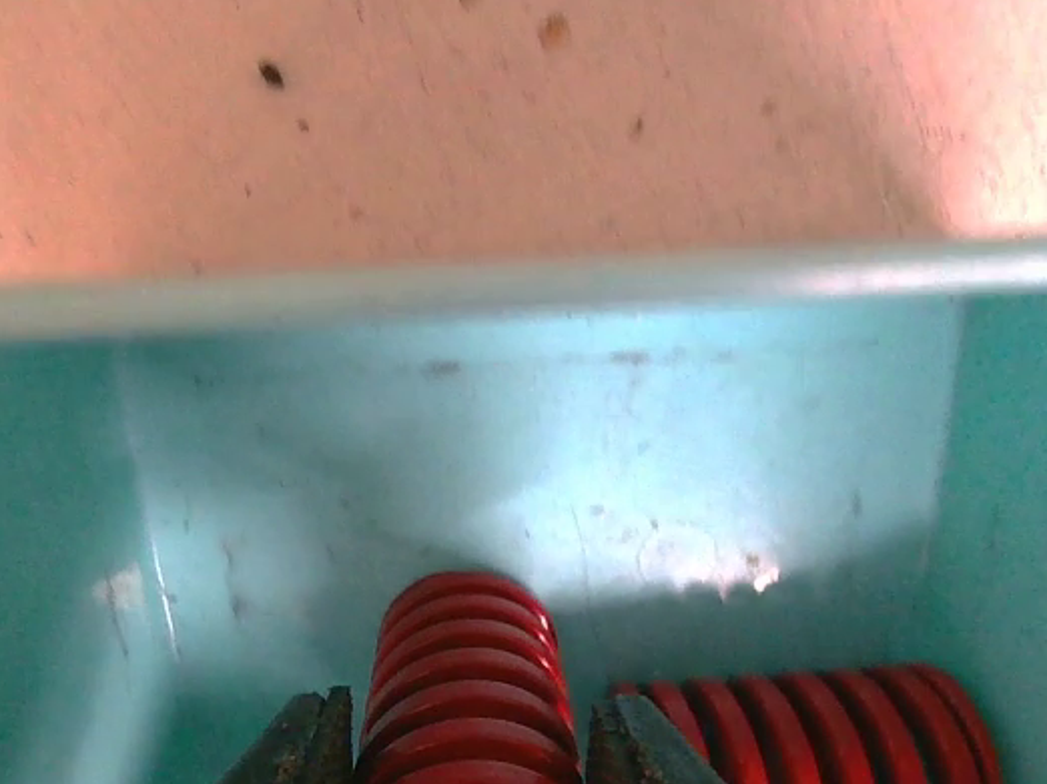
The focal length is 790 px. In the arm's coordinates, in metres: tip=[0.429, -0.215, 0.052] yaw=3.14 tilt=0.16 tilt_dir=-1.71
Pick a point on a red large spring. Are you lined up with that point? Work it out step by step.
Red large spring: pixel (466, 766)
Going straight down, the gripper lands at: (480, 739)
Error right in the image ≈ -0.002 m
Error up in the image ≈ 0.004 m
Image right, in the arm's axes = (cos(yaw), sin(yaw)) = (cos(3.14), sin(3.14)) = (-1.000, 0.002)
Image up, in the arm's axes = (-sin(yaw), cos(yaw)) = (-0.002, -1.000)
Move = error right × image right + error up × image up = -0.002 × (-1.000, 0.002) + 0.004 × (-0.002, -1.000) = (0.002, -0.004) m
Target = tip + move = (0.429, -0.215) + (0.002, -0.004) = (0.431, -0.219) m
Length of the move = √(0.002² + (-0.004)²) = 0.004 m
Lined up (within 0.02 m)? 0.004 < 0.02, so yes
